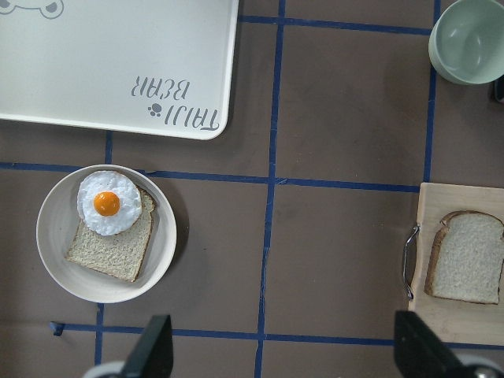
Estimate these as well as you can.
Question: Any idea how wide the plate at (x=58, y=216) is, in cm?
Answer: 19.6 cm.

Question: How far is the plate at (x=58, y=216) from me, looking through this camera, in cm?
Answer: 53.3 cm.

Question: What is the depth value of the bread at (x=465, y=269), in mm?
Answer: 539 mm.

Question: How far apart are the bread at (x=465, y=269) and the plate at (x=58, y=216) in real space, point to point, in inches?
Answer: 23.7 in.

